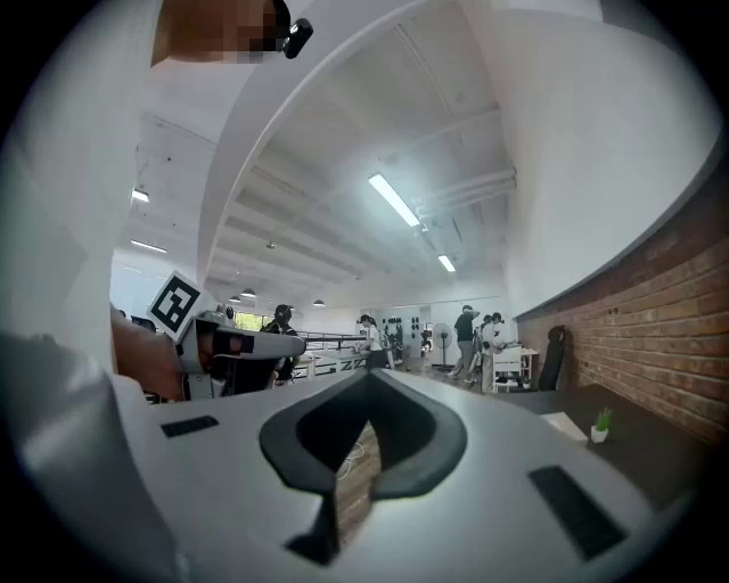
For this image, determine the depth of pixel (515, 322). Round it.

377 cm, roughly.

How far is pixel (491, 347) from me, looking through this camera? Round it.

That's 262 cm.

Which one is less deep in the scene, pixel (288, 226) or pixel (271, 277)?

Pretty sure it's pixel (288, 226).

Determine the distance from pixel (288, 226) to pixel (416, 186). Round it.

approx 259 cm

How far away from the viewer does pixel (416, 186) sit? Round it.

232 cm or so.

